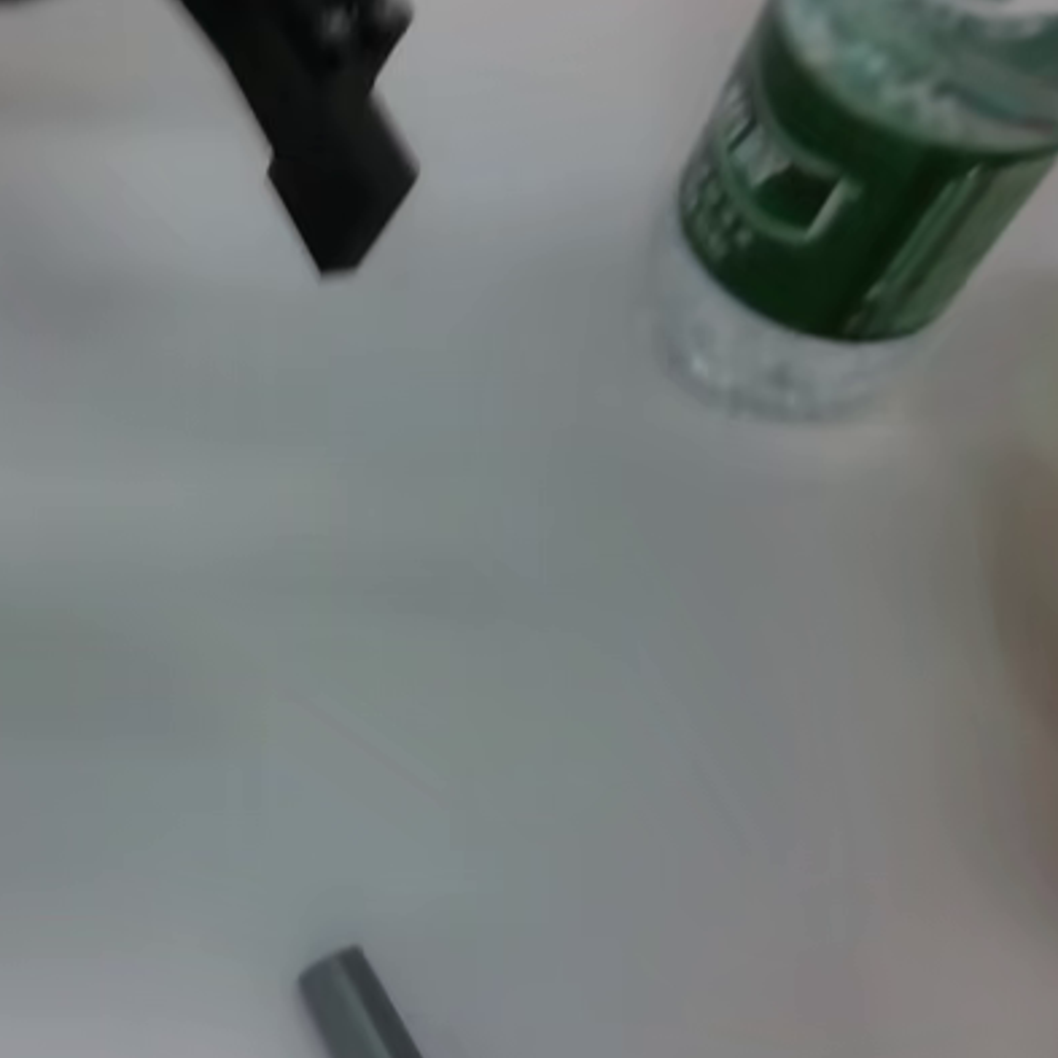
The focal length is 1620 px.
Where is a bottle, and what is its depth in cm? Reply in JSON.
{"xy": [873, 179], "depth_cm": 28.2}
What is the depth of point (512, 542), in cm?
32.1
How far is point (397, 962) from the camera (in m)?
0.278
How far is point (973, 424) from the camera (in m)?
0.350
